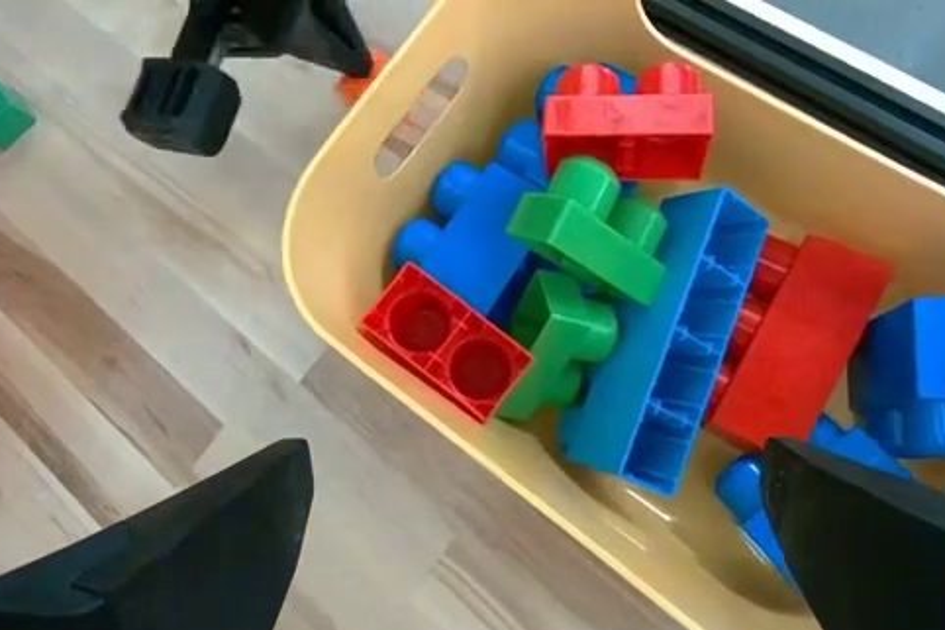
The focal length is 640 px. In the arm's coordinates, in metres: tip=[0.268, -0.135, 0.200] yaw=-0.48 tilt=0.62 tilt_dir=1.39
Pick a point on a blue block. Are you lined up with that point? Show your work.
Blue block: pixel (630, 432)
Spot straight below the gripper: (590, 486)
Error right in the picture: about 0.017 m
Error up in the picture: about 0.020 m
Picture right, in the arm's axes = (cos(yaw), sin(yaw)) = (cos(-0.48), sin(-0.48)) = (0.887, -0.462)
Picture up, in the arm's axes = (-sin(yaw), cos(yaw)) = (0.462, 0.887)
Move = error right * picture right + error up * picture up = 0.017 * (0.887, -0.462) + 0.020 * (0.462, 0.887) = (0.024, 0.010) m
New position = tip + move = (0.268, -0.135) + (0.024, 0.010) = (0.292, -0.125) m
Distance to move = sqrt(0.024^2 + 0.010^2) = 0.026 m
Lined up (within 0.02 m)? 0.026 >= 0.02, so no
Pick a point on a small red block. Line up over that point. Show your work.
Small red block: pixel (438, 336)
Spot straight below the gripper: (590, 486)
Error right in the picture: about -0.058 m
Error up in the picture: about 0.059 m
Picture right, in the arm's axes = (cos(yaw), sin(yaw)) = (cos(-0.48), sin(-0.48)) = (0.887, -0.462)
Picture up, in the arm's axes = (-sin(yaw), cos(yaw)) = (0.462, 0.887)
Move = error right * picture right + error up * picture up = -0.058 * (0.887, -0.462) + 0.059 * (0.462, 0.887) = (-0.024, 0.079) m
New position = tip + move = (0.268, -0.135) + (-0.024, 0.079) = (0.244, -0.056) m
Distance to move = sqrt((-0.024)^2 + 0.079^2) = 0.083 m
Lined up to begin with (within 0.02 m)? 0.083 >= 0.02, so no
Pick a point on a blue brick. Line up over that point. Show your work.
Blue brick: pixel (467, 254)
Spot straight below the gripper: (590, 486)
Error right in the picture: about -0.047 m
Error up in the picture: about 0.096 m
Picture right, in the arm's axes = (cos(yaw), sin(yaw)) = (cos(-0.48), sin(-0.48)) = (0.887, -0.462)
Picture up, in the arm's axes = (-sin(yaw), cos(yaw)) = (0.462, 0.887)
Move = error right * picture right + error up * picture up = -0.047 * (0.887, -0.462) + 0.096 * (0.462, 0.887) = (0.003, 0.107) m
New position = tip + move = (0.268, -0.135) + (0.003, 0.107) = (0.271, -0.028) m
Distance to move = sqrt(0.003^2 + 0.107^2) = 0.107 m
Lined up to begin with (within 0.02 m)? 0.107 >= 0.02, so no
